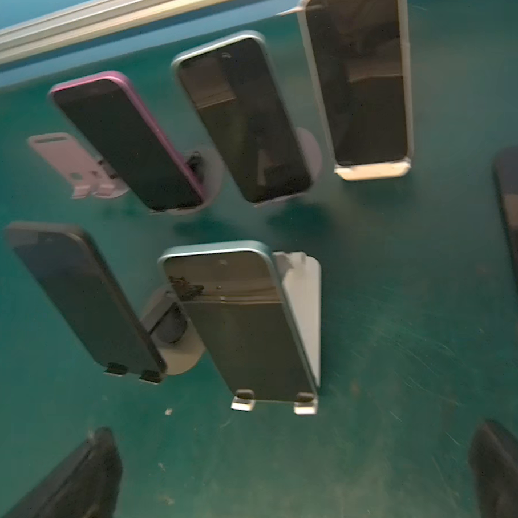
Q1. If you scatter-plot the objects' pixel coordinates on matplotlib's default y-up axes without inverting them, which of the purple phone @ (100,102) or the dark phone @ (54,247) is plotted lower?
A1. the purple phone

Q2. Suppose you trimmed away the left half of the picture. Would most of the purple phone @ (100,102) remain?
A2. no

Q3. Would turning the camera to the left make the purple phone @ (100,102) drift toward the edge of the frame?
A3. no

